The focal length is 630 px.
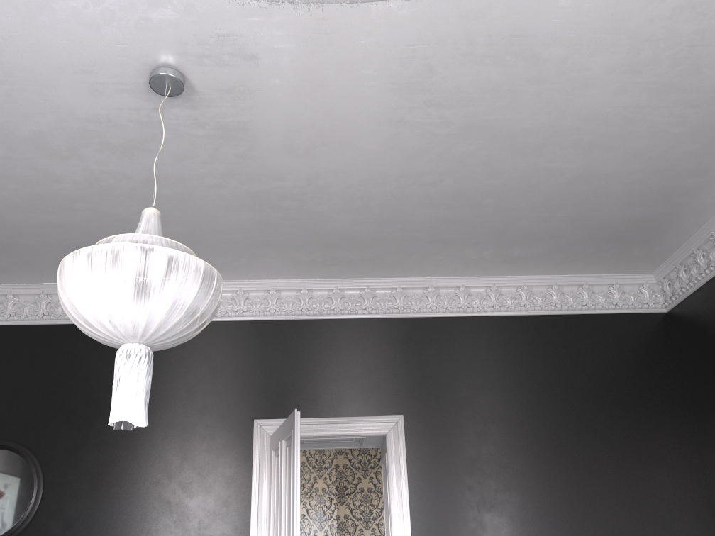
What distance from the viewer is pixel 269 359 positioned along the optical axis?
6.08 m

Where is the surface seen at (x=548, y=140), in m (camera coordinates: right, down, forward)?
(1.34, -0.89, 4.41)

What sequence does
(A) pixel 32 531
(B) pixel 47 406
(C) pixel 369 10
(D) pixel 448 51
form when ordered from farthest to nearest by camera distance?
(B) pixel 47 406
(A) pixel 32 531
(D) pixel 448 51
(C) pixel 369 10

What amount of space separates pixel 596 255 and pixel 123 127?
173 inches

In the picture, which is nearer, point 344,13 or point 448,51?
point 344,13

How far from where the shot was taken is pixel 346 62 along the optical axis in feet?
12.1

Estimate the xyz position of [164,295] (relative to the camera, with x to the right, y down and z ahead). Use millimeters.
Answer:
(-871, 123, 2834)

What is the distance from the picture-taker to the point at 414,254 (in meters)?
5.92

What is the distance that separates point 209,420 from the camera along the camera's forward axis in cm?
580

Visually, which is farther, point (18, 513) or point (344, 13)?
point (18, 513)

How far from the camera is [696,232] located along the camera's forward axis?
18.8 ft

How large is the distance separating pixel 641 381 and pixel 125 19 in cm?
544

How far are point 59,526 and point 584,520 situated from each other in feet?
15.0

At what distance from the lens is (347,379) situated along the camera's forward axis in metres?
6.03

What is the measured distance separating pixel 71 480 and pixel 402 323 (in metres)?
3.35

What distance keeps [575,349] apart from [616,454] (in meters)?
1.05

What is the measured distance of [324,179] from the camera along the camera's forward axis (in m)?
4.74

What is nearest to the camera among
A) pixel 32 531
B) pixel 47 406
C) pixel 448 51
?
pixel 448 51

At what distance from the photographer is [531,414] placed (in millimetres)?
5943

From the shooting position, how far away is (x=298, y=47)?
140 inches

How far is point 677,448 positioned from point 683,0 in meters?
4.19

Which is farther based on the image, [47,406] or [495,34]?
[47,406]

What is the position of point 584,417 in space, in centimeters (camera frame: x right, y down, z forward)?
(215, 143, 595)
